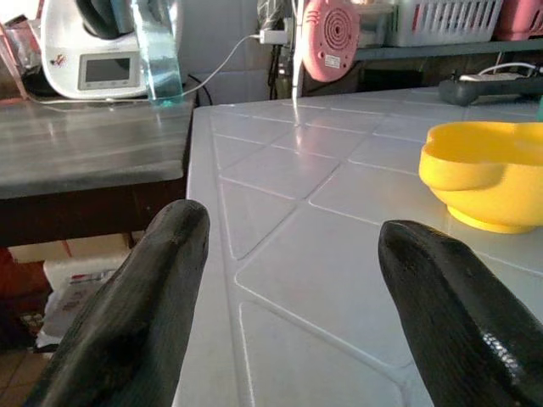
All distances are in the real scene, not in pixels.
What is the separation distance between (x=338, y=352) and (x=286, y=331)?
28 millimetres

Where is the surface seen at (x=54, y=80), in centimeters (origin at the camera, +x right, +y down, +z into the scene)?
(-46.3, -25.4, 73.0)

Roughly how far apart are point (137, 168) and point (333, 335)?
0.321 meters

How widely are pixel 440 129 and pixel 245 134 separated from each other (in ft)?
0.947

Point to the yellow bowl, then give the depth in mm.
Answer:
(484, 174), 204 mm

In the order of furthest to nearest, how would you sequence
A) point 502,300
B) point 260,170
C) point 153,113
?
point 153,113
point 260,170
point 502,300

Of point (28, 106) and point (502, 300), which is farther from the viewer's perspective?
point (28, 106)

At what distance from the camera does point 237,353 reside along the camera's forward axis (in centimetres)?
16.5

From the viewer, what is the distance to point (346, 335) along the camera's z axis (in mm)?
172

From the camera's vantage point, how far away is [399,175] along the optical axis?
34.3 cm

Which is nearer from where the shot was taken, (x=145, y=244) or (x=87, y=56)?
(x=145, y=244)

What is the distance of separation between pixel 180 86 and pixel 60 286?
665mm

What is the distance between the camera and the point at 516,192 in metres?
0.207

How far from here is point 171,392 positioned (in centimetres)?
7.3

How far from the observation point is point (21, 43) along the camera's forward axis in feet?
2.768

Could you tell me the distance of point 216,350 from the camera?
0.166m

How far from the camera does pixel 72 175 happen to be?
0.398 metres

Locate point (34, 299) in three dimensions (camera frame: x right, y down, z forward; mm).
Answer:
(-702, 292, 1011)
